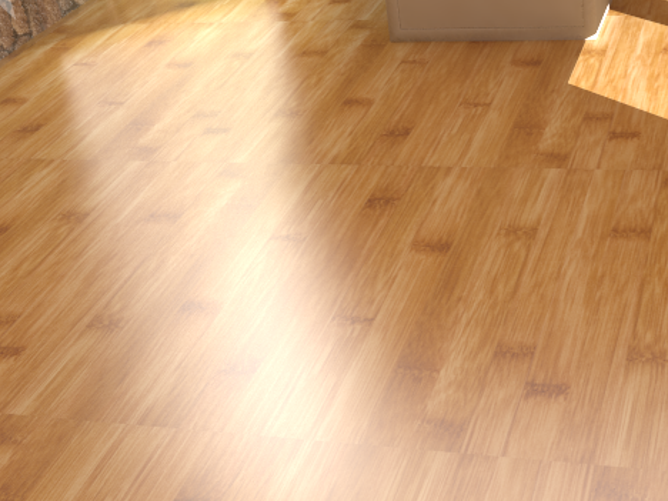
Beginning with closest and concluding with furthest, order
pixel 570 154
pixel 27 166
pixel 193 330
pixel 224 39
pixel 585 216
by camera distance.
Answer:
1. pixel 193 330
2. pixel 585 216
3. pixel 570 154
4. pixel 27 166
5. pixel 224 39

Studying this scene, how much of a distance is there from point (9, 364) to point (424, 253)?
0.67 metres

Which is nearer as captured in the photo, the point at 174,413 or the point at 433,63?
the point at 174,413

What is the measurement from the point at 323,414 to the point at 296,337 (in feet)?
0.69

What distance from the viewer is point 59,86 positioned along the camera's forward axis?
3.01 metres

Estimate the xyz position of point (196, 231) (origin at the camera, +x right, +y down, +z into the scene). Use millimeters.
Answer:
(-240, -32, 2231)

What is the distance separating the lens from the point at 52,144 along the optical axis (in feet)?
8.80

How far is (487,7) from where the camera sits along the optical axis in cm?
287

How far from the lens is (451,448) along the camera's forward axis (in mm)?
1586

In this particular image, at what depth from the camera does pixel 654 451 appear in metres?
1.53

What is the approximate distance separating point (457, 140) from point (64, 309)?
83 cm

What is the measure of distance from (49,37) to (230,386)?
184cm

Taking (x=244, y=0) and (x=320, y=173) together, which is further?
(x=244, y=0)

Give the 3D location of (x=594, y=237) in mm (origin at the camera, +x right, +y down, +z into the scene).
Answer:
(419, -21, 2021)

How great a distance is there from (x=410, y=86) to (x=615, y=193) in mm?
698

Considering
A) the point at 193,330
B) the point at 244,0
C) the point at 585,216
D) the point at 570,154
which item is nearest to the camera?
the point at 193,330

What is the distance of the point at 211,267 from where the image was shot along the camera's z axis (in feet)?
6.91

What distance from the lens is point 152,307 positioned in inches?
79.2

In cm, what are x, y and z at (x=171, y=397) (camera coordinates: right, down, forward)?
(-23, 21, 178)

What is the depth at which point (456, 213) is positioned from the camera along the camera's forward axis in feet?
7.10

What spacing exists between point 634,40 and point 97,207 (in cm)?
124

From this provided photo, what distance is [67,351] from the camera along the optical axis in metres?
1.93
